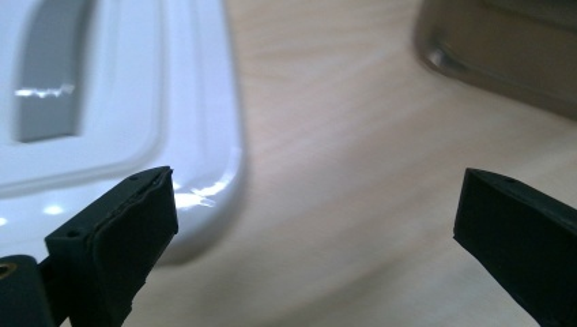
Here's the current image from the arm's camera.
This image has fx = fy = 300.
Input: Tell me the distance from the camera to pixel 323,299.
Output: approximately 4.5 in
Input: Is it more than 3 in from the camera to pixel 282,203?
Output: yes
Input: Measure the straight-line distance from pixel 323,299 to pixel 142,53.
Output: approximately 6.4 in
Input: Which is farther from the spot the photo was taken from, pixel 71,90 or pixel 549,221?
Output: pixel 71,90
Input: Camera-to-pixel 31,176 range?
Output: approximately 5.3 in
Input: Quick one: how much further out is pixel 142,53 than pixel 332,312?
Output: approximately 2.3 in
